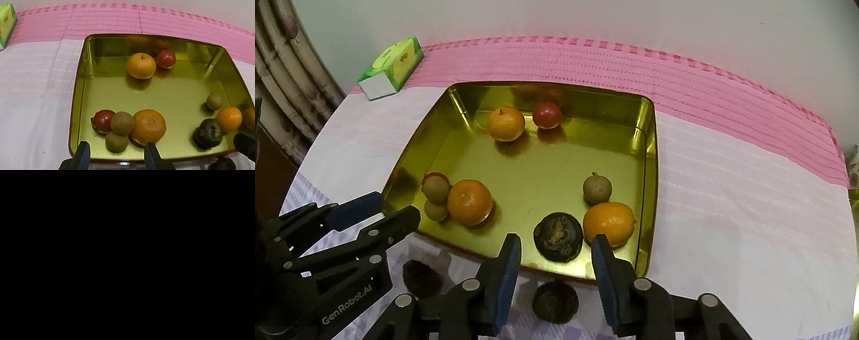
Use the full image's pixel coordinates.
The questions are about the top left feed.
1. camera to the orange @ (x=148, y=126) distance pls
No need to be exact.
roughly 0.17 meters
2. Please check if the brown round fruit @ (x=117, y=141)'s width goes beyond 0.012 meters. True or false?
true
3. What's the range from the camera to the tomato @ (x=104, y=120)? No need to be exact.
roughly 0.18 meters
